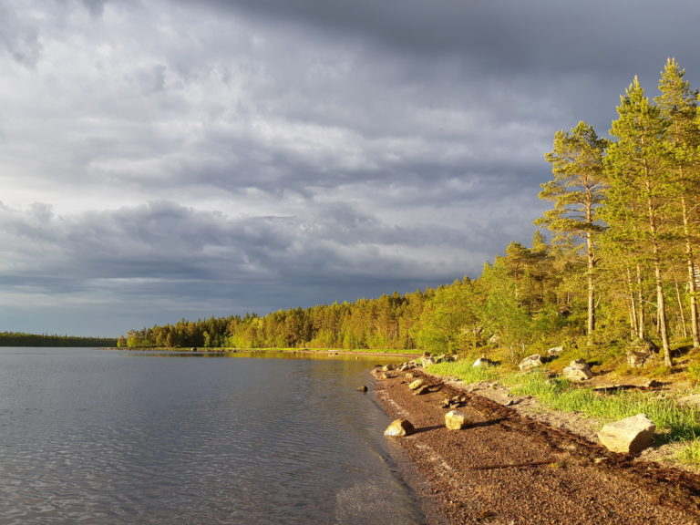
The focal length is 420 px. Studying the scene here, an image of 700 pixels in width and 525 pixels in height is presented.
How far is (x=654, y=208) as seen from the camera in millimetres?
31328

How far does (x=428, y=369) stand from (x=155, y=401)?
36.6 meters

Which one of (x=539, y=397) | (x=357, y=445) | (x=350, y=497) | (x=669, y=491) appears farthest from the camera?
(x=539, y=397)

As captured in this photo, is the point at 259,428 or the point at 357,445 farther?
the point at 259,428

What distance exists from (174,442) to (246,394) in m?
22.5

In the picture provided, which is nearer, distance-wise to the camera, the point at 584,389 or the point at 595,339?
the point at 584,389

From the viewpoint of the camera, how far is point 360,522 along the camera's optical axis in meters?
12.9

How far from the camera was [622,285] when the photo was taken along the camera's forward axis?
36.5 meters

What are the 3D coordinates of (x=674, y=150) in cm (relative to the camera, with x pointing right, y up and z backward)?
(2108, 724, -2745)

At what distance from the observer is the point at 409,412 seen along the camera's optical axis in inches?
1273

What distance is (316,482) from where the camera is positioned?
16906 millimetres

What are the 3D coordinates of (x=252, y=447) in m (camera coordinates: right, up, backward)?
(-5.24, -9.97, -22.86)

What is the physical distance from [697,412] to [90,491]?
24.6 metres

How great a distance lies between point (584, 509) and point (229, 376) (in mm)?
64205

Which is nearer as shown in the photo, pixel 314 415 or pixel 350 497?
pixel 350 497

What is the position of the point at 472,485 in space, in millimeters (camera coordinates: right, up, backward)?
(4427, -8047, -15281)

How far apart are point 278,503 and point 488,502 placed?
279 inches

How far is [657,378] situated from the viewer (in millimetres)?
26969

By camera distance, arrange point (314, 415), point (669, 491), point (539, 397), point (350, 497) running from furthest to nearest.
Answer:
1. point (314, 415)
2. point (539, 397)
3. point (350, 497)
4. point (669, 491)

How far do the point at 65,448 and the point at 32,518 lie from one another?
10.4 meters

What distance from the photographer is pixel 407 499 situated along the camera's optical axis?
1483 centimetres

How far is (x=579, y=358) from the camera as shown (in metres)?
35.5

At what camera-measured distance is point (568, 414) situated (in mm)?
22531
